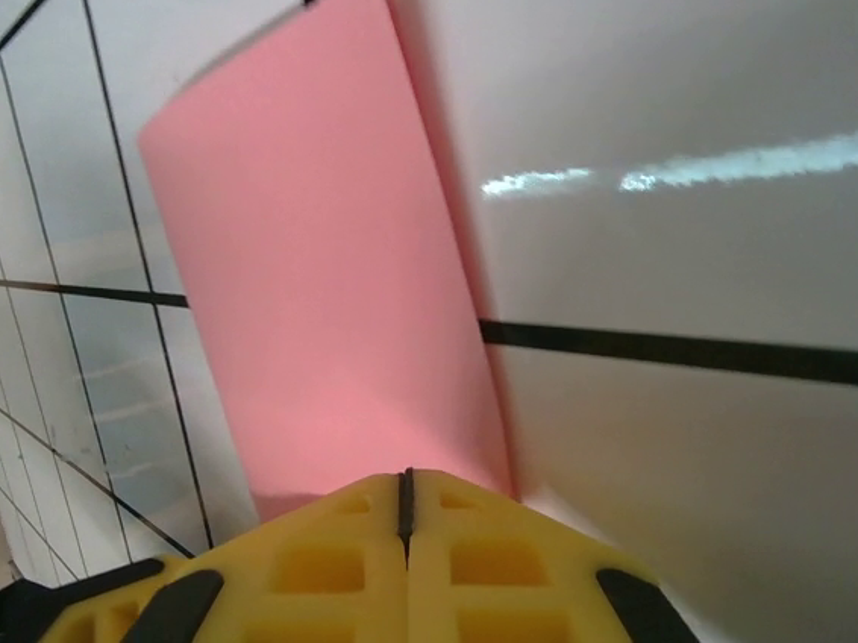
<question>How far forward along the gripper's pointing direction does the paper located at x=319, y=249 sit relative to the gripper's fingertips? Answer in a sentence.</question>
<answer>The along-axis distance from the fingertips to the paper located at x=319, y=249 works out to 43 mm.</answer>
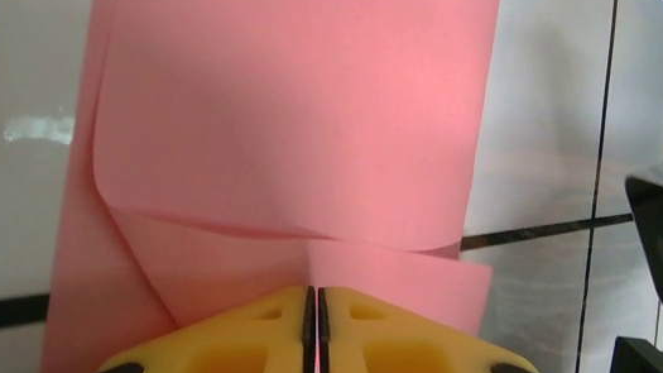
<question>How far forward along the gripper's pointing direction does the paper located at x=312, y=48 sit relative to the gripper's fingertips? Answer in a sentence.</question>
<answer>The along-axis distance from the fingertips to the paper located at x=312, y=48 works out to 22 mm.</answer>
